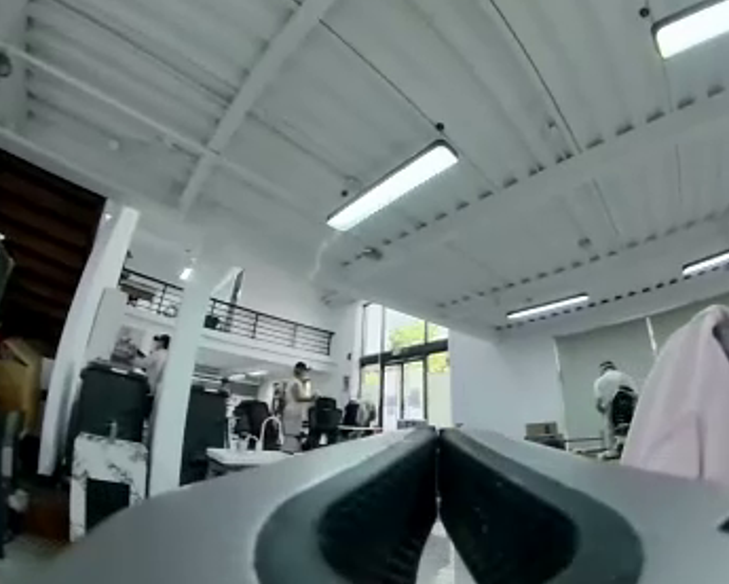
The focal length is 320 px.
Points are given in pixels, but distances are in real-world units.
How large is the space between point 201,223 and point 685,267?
17.319ft

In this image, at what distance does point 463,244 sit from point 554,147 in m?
1.54

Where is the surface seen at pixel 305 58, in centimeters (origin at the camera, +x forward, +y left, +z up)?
(159.5, 39.4, 132.6)

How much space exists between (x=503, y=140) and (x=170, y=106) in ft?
7.84

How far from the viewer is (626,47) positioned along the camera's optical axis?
1.11 meters

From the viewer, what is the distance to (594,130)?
1.70m

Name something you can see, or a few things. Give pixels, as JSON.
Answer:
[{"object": "cloth", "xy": [715, 413]}]

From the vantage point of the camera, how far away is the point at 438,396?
5953 mm

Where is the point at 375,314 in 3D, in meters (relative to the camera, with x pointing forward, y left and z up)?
(6.778, -0.213, -0.473)

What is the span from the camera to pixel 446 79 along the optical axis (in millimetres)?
1603

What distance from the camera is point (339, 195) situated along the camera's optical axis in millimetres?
2761

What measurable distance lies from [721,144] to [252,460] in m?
4.70

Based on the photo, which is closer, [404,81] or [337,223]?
[404,81]

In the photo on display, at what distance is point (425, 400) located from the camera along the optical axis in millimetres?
6117

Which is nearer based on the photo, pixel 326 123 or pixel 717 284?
pixel 326 123

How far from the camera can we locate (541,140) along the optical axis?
1879 millimetres

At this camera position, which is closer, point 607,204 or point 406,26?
point 406,26

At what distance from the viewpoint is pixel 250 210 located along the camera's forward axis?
3086 mm
